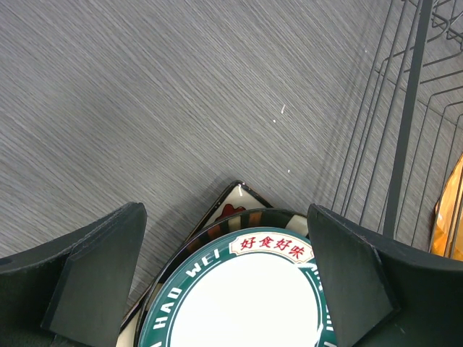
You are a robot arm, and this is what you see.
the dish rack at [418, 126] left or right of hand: right
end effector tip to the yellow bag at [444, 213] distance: 382 mm
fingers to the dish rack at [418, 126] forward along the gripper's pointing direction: 209 mm
